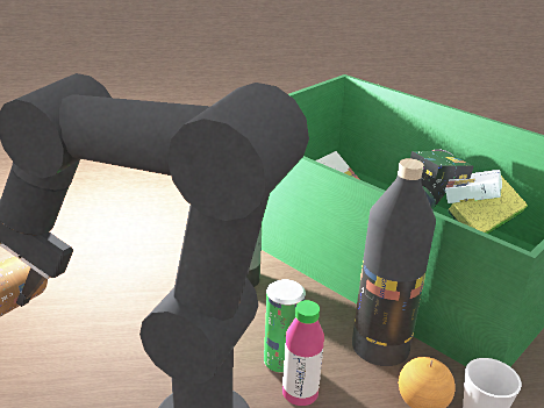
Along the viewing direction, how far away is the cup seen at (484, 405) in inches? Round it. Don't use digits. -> thirty-one inches
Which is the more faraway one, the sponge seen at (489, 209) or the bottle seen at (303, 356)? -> the sponge
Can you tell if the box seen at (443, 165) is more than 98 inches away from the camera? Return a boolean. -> false
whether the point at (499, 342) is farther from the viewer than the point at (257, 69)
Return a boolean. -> false
